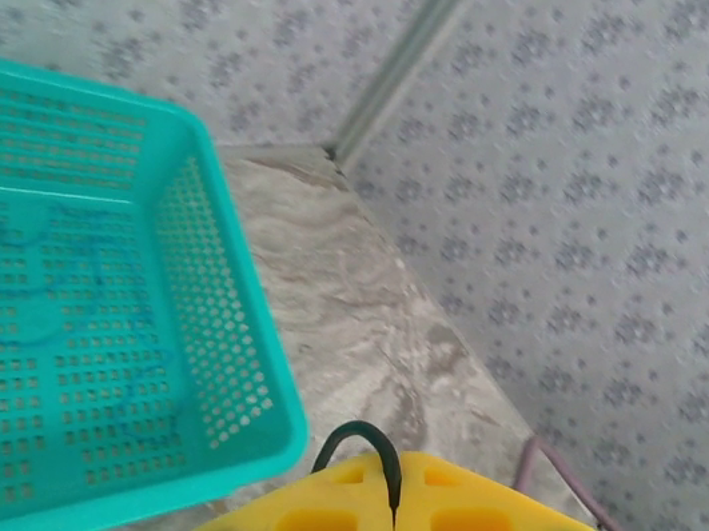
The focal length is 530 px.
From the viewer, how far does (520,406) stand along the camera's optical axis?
735 millimetres

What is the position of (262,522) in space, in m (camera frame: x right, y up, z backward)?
(-0.012, -0.033, -0.067)

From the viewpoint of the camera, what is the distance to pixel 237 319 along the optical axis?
408 mm

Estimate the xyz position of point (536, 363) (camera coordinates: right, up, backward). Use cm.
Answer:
(25.2, -13.6, -70.7)

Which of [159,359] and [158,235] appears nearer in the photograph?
[159,359]

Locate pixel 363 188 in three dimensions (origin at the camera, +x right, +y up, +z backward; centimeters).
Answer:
(1.6, 12.3, -85.1)

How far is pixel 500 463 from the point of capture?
22.95 inches

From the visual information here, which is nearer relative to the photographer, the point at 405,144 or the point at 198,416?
the point at 198,416

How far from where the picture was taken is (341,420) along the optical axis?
0.506 m

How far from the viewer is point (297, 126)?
76.0 centimetres

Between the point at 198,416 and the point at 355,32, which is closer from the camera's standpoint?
the point at 198,416

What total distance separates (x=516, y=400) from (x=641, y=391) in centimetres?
17.4

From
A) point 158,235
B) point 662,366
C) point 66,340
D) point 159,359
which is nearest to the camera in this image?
point 66,340

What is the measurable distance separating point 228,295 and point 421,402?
268 millimetres

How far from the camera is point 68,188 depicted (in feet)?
1.625

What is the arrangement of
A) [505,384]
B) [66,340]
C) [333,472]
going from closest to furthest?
[333,472], [66,340], [505,384]

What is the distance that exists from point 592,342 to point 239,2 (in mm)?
564

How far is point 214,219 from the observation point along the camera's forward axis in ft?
1.478

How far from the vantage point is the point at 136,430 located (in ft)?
1.310

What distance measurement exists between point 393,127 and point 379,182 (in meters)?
0.086

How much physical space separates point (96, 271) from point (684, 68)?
615 millimetres

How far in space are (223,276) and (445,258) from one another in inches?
16.63

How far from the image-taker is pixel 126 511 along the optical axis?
0.883 ft
